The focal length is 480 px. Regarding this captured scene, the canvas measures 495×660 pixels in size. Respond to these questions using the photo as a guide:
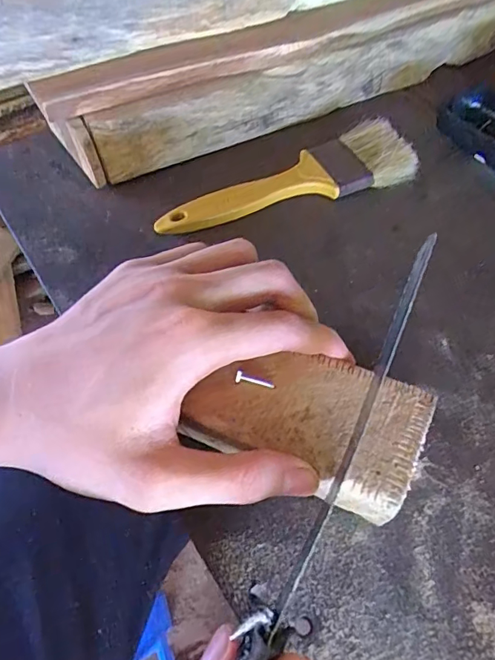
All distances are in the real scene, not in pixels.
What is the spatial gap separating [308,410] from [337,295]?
0.310 ft

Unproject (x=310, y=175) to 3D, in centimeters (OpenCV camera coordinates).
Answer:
(4.0, -10.0, 30.9)

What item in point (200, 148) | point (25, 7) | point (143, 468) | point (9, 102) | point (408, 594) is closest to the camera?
point (143, 468)

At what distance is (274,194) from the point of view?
30.5 cm

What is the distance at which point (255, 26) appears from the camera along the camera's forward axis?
326mm

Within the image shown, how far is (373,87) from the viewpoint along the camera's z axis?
370 millimetres

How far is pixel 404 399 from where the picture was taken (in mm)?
205

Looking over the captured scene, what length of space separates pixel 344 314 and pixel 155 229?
12.3 cm

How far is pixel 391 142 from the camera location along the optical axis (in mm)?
320

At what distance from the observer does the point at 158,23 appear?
11.93 inches

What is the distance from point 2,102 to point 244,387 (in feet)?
3.217

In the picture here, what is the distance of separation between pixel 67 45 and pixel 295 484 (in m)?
0.278

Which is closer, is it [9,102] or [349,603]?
[349,603]

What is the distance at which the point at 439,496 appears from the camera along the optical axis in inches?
8.32

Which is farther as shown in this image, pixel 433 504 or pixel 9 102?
pixel 9 102

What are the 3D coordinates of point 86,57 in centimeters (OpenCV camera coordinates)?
(-9.9, -16.6, 29.2)

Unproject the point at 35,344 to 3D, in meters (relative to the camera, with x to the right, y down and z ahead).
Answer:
(-0.085, 0.006, 0.192)

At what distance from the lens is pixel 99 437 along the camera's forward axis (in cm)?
17.2

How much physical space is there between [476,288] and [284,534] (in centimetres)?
17.6

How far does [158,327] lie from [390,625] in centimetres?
14.5

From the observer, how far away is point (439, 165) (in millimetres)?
325

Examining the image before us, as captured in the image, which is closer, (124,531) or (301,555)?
(301,555)

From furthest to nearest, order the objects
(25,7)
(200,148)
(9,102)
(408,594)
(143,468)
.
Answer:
(9,102), (200,148), (25,7), (408,594), (143,468)
